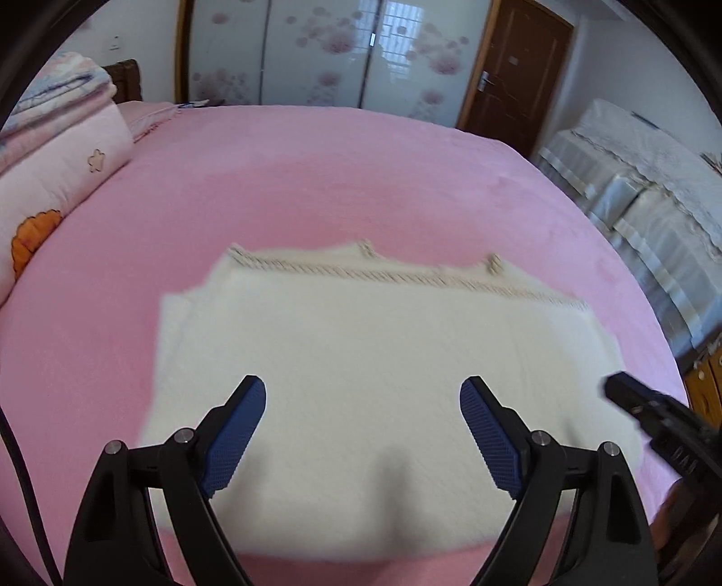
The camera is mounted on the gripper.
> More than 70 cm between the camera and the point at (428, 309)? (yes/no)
No.
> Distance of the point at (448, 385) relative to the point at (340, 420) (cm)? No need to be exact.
Approx. 10 cm.
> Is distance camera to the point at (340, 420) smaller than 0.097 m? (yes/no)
No.
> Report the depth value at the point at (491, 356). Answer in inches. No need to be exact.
Approx. 10 in.
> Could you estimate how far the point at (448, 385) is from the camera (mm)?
Approx. 233 mm.
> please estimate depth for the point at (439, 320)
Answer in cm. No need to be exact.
Approx. 28 cm.
